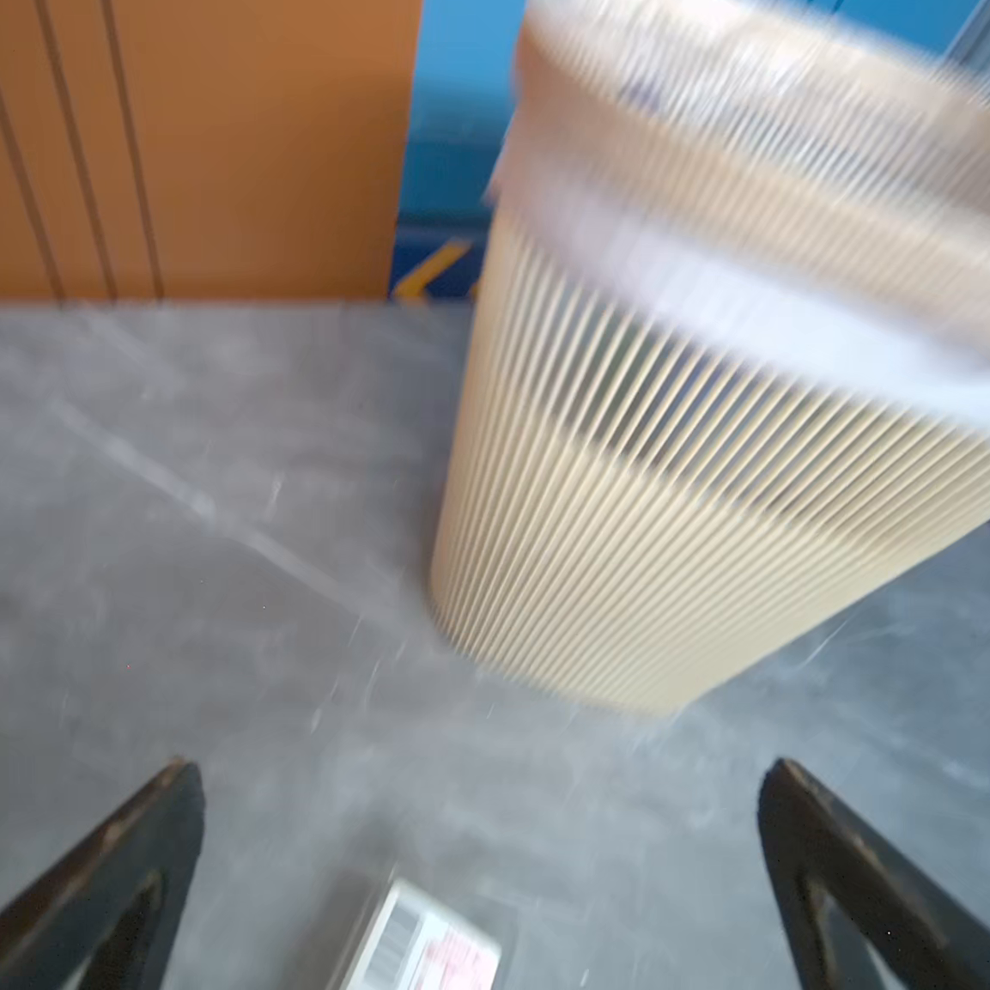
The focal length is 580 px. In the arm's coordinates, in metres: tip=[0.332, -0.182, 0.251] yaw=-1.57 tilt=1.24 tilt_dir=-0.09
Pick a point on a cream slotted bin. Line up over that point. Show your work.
Cream slotted bin: at (832, 305)
Spot straight below the gripper: (358, 952)
Offset right in the image ≈ 0.081 m
Offset up in the image ≈ 0.098 m
Image right, in the arm's axes = (cos(yaw), sin(yaw)) = (cos(-1.57), sin(-1.57)) = (0.001, -1.000)
Image up, in the arm's axes = (-sin(yaw), cos(yaw)) = (1.000, 0.001)
Move = offset right × image right + offset up × image up = 0.081 × (0.001, -1.000) + 0.098 × (1.000, 0.001) = (0.098, -0.081) m
New position = tip + move = (0.332, -0.182) + (0.098, -0.081) = (0.430, -0.263) m
Distance to move = √(0.098² + (-0.081)²) = 0.127 m
Lined up before the move (within 0.02 m)? 0.127 ≥ 0.02, so no
